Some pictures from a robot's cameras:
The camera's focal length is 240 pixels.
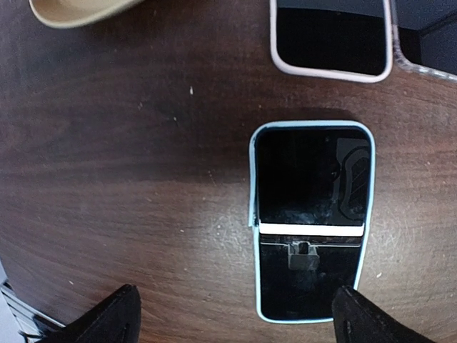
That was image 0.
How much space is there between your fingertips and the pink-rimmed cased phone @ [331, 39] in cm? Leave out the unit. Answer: 14.9
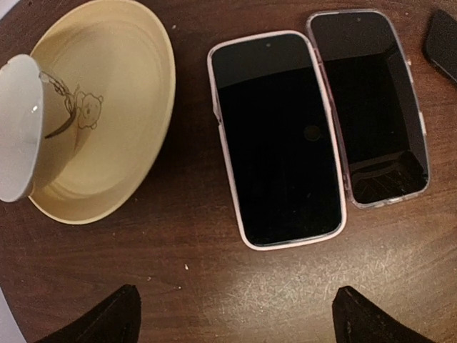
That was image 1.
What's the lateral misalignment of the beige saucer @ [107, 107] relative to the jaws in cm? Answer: 11.0 to the left
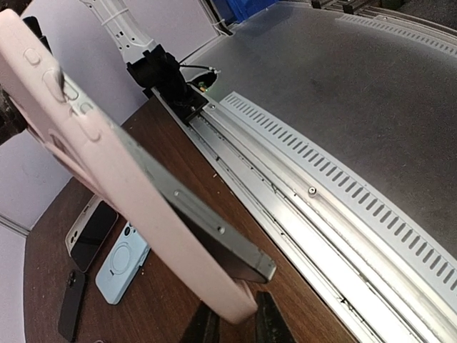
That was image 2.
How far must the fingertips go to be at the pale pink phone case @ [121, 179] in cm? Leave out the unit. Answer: 7.1
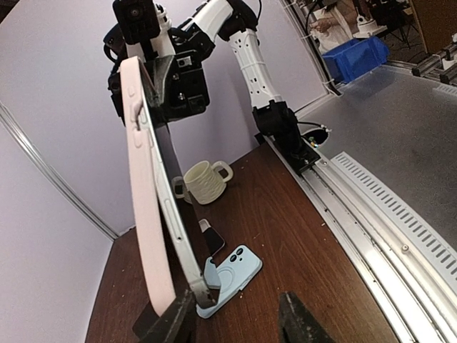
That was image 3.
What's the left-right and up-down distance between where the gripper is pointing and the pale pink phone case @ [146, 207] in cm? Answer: 3.9 to the left, 3.5 up
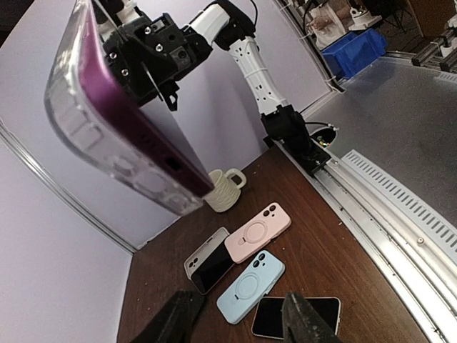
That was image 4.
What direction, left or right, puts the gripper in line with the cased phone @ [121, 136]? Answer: left
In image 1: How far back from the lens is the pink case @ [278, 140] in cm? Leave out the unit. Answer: 15.6
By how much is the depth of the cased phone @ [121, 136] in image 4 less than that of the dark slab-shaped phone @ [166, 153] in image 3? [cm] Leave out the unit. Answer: 6.5
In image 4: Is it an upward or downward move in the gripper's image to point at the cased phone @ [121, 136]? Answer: up
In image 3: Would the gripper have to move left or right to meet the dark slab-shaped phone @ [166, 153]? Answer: left
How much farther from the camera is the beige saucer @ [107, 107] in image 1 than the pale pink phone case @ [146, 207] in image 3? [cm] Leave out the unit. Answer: 8.0
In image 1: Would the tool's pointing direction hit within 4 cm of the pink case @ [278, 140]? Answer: no
